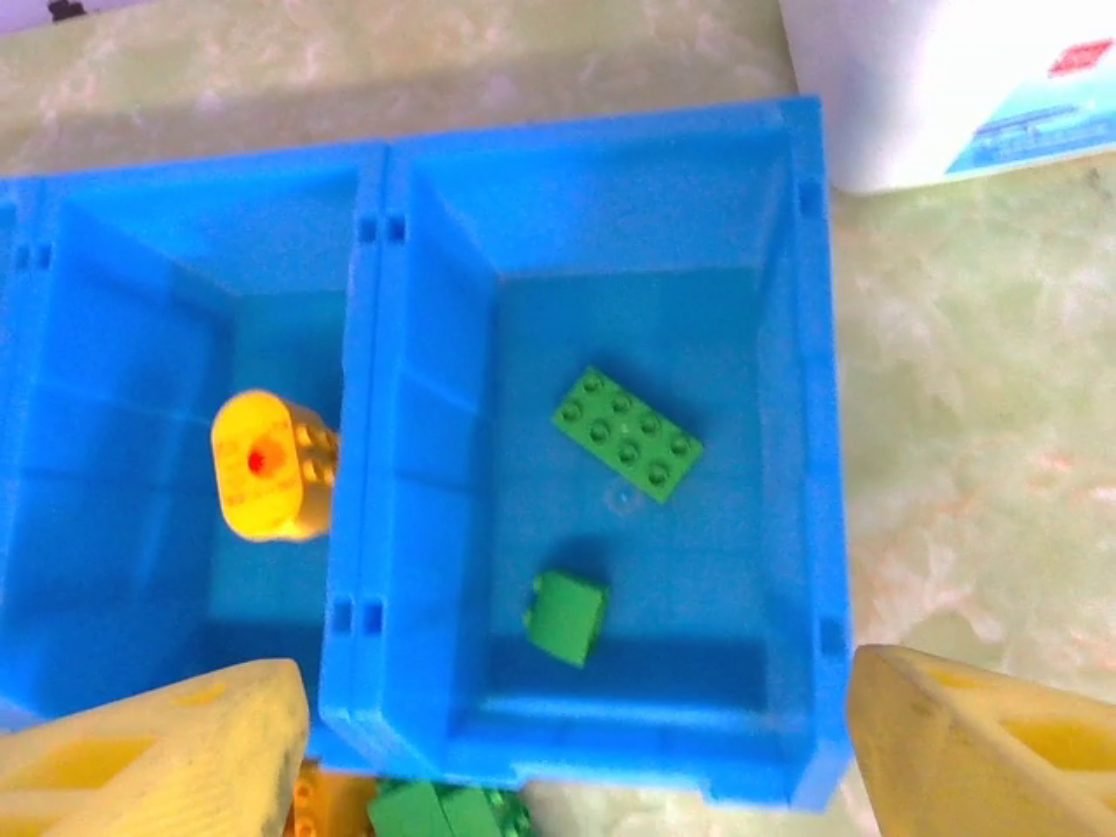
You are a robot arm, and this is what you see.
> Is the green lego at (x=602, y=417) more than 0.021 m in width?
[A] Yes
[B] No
[A]
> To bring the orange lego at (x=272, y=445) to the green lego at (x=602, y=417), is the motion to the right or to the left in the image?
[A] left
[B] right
[B]
